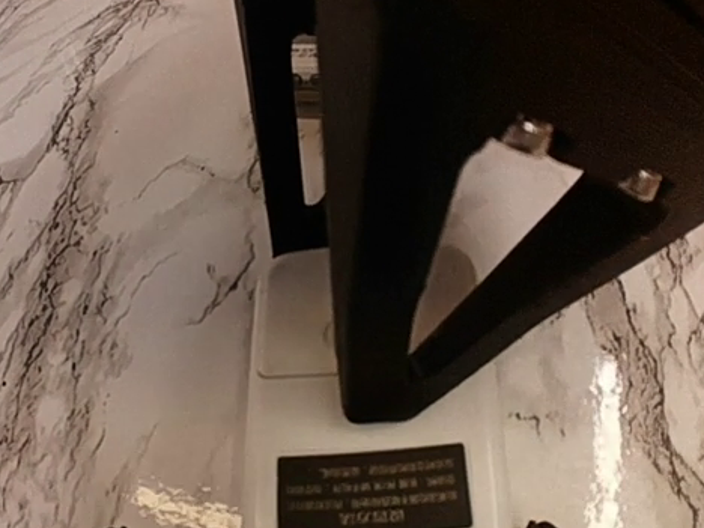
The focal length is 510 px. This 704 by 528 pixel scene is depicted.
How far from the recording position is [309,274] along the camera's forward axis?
0.120 meters

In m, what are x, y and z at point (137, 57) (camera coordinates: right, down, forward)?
(-0.106, -0.106, 0.227)

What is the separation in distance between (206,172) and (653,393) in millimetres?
153

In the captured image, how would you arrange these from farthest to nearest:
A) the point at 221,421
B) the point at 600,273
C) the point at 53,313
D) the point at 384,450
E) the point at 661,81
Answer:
1. the point at 53,313
2. the point at 221,421
3. the point at 384,450
4. the point at 600,273
5. the point at 661,81

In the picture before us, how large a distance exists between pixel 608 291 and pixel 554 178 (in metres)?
0.043

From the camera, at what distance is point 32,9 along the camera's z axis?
0.313 m

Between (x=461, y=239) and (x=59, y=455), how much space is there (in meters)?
0.128

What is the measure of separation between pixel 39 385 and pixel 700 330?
0.191 metres

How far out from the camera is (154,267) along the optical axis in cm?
14.8

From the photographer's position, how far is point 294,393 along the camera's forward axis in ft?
0.334

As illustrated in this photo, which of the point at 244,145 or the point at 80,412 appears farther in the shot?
the point at 244,145

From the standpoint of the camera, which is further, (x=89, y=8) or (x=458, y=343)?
(x=89, y=8)

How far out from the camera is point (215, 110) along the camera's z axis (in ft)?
0.624

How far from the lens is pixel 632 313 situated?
0.407 ft

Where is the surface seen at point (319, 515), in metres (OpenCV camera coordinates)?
(-0.006, 0.047, 0.087)

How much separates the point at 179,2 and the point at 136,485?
262 mm

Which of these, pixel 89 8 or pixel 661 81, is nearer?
pixel 661 81

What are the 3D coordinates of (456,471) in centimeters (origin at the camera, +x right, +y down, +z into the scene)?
(2.0, 3.9, 9.0)

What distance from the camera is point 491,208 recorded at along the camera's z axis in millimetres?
149

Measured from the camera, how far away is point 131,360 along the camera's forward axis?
0.130 meters

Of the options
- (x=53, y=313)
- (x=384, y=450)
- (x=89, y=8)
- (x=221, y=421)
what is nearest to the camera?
(x=384, y=450)

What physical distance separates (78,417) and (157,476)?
0.031m

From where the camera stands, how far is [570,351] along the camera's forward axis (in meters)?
0.120
